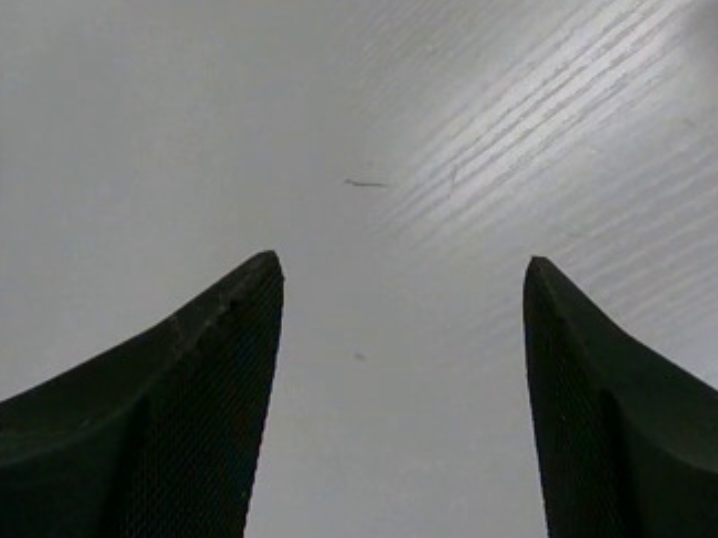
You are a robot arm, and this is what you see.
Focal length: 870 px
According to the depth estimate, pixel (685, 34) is 0.222 m from the camera.
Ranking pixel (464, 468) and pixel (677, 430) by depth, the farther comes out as pixel (464, 468).
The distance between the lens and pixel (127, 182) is 0.375 m.
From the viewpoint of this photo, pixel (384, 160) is 0.295 m away.
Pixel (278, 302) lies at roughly 0.156 m from the camera.
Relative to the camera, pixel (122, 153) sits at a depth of 0.369 m.
